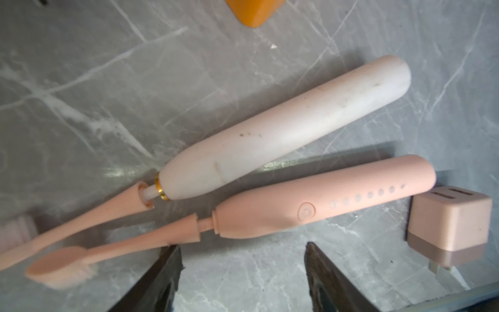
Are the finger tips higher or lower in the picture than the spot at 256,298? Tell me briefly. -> The finger tips are higher in the picture.
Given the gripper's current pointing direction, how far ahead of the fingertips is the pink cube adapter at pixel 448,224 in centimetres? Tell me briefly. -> About 2.2 centimetres.
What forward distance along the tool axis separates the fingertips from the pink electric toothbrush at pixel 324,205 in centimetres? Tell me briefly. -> 1.2 centimetres forward.
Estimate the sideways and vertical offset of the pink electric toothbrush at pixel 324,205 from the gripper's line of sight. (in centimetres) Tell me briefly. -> 4.4 centimetres right and 2.0 centimetres up.
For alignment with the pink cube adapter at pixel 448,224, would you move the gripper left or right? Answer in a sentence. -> I'm going with right.
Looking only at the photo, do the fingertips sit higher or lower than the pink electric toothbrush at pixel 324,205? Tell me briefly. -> The fingertips are lower in the photo.
